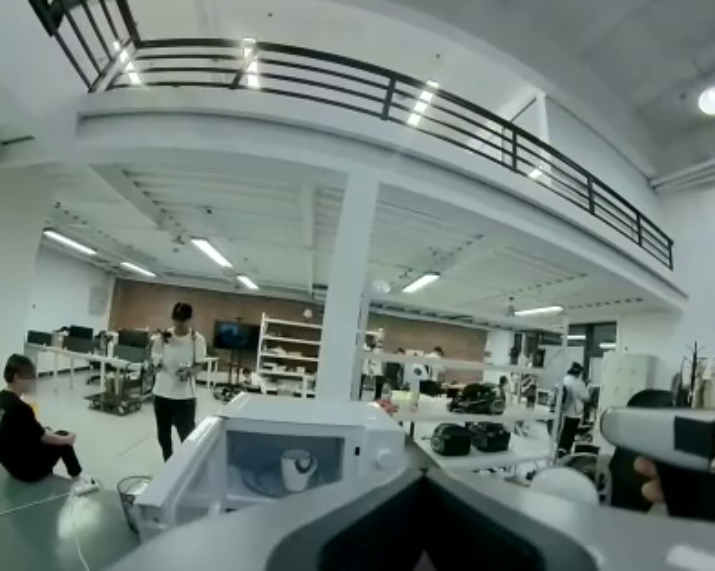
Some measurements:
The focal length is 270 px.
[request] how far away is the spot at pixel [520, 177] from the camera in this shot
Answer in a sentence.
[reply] Its depth is about 6.5 ft.
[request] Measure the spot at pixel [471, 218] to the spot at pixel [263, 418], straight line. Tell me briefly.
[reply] Around 6.7 ft, point to point.
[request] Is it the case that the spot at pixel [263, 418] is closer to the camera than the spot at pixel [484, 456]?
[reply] Yes
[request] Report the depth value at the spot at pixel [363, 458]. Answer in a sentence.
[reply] It's 1.8 ft away.
